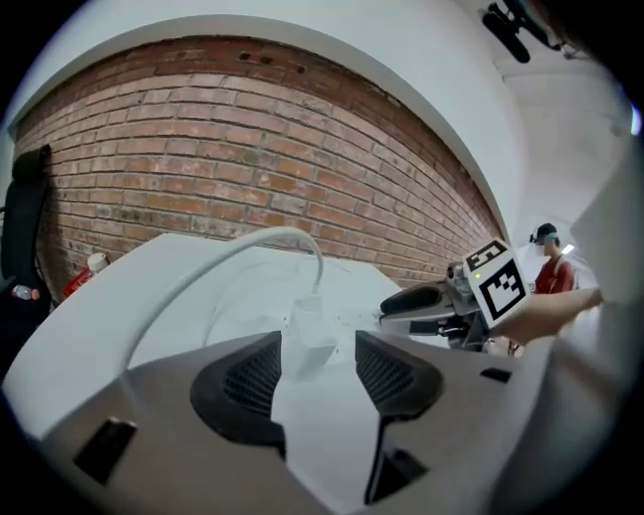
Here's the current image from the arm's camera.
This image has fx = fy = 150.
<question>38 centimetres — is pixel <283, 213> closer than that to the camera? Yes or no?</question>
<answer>no</answer>
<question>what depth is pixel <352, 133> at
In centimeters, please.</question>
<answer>approximately 43.6 centimetres</answer>
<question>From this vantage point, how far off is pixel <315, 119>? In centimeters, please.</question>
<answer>approximately 38.8 centimetres</answer>
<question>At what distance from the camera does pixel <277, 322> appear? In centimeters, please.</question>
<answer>approximately 22.9 centimetres</answer>
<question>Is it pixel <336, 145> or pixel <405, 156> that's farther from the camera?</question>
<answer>pixel <405, 156></answer>
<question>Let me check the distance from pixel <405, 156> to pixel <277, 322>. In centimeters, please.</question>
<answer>approximately 73.9 centimetres</answer>
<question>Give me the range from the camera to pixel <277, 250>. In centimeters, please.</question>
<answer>approximately 51.1 centimetres</answer>
